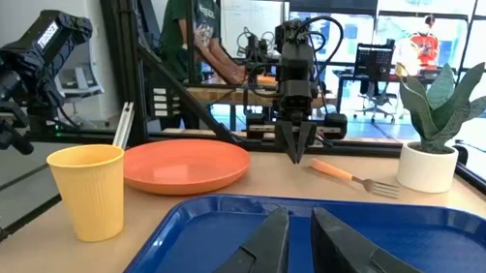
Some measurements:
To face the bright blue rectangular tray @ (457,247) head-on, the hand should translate 22.6 cm to the right and 18.1 cm down.
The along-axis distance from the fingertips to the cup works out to 23.8 cm.
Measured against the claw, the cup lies left.
